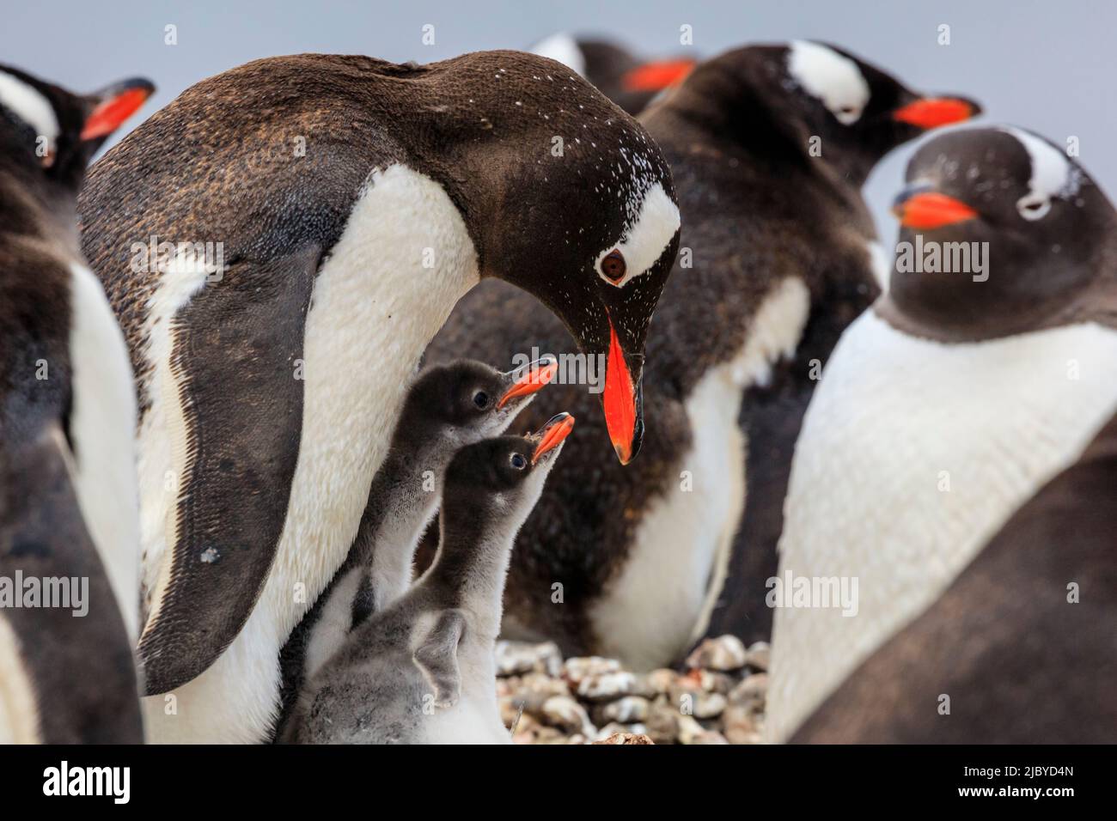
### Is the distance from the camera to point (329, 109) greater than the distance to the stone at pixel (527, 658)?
Nope.

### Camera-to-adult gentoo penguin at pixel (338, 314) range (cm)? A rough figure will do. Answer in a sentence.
The depth is 109 cm.

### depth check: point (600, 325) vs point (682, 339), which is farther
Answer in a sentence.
Point (682, 339) sits farther back.

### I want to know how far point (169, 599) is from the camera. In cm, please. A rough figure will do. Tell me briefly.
102 cm or so.

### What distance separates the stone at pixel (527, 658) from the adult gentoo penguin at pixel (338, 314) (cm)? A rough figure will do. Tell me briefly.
Straight line: 37 cm.

